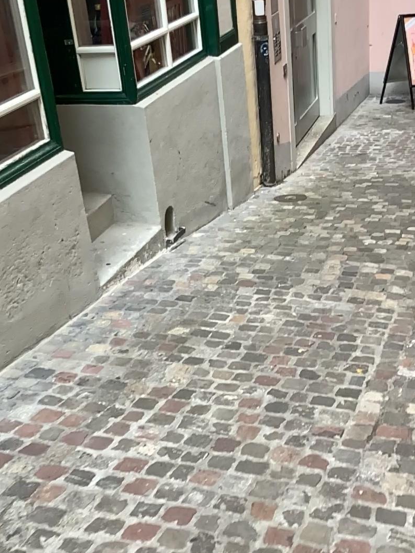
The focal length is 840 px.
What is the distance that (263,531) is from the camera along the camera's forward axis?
2.40 m

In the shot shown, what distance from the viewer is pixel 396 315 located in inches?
155

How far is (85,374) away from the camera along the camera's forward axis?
11.3 ft

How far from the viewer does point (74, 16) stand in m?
4.72

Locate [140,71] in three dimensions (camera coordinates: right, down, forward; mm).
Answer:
(-387, -1192, 5013)

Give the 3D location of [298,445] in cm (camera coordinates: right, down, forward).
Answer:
(31, 58, 285)

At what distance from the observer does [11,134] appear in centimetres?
382

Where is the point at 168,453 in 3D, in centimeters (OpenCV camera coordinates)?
(-13, 60, 283)

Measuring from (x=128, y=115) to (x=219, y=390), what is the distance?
2.17m

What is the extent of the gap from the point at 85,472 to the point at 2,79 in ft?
6.09

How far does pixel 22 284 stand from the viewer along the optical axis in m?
3.63

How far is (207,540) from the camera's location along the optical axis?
2.37 metres

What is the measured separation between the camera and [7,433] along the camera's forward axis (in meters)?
2.99

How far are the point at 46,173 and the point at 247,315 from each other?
44.4 inches

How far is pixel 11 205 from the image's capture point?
3543mm
